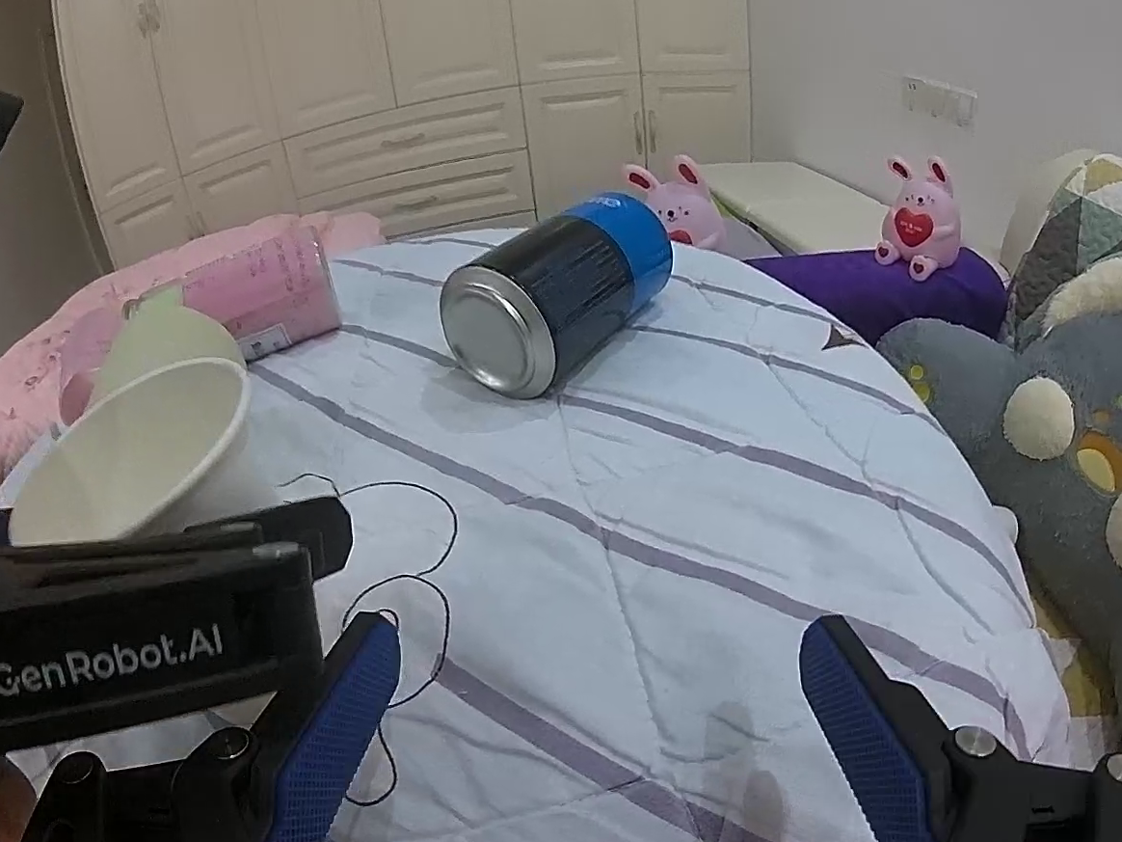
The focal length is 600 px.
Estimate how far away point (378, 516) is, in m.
0.207
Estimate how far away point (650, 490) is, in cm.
20.7
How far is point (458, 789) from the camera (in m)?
0.129
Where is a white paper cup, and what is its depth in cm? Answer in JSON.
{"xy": [160, 447], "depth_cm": 12.3}
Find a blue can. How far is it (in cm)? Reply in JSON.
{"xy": [523, 316], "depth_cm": 22.8}
